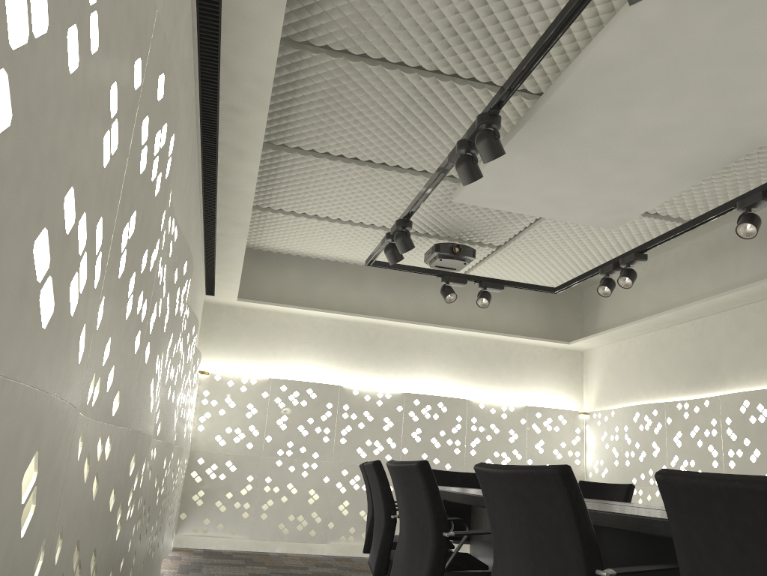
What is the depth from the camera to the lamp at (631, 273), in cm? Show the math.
Edges: (642, 252), (621, 287)
Actual span across the view ≈ 24.3 cm
Span in the image = √((642 − 621)² + (287 − 252)²) = 41 px
Focal length ≈ 660 px
Depth = focal length × actual span ÷ span in the image = 660 × 24.3 ÷ 41 = 391.2 cm
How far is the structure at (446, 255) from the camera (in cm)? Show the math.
Edges: (425, 253), (474, 259)
Actual span across the view ≈ 37.9 cm
Span in the image = √((474 − 425)² + (259 − 253)²) = 49 px
Depth = focal length × actual span ÷ span in the image = 660 × 37.9 ÷ 49 = 510.5 cm
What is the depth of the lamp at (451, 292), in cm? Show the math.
Edges: (450, 276), (450, 303)
Actual span across the view ≈ 19.0 cm
Span in the image = 303 − 276 = 27 px
Depth = focal length × actual span ÷ span in the image = 660 × 19.0 ÷ 27 = 464.4 cm
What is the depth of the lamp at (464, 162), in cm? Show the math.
Edges: (457, 141), (476, 181)
Actual span across the view ≈ 18.4 cm
Span in the image = √((476 − 457)² + (181 − 141)²) = 44 px
Depth = focal length × actual span ÷ span in the image = 660 × 18.4 ÷ 44 = 276.0 cm
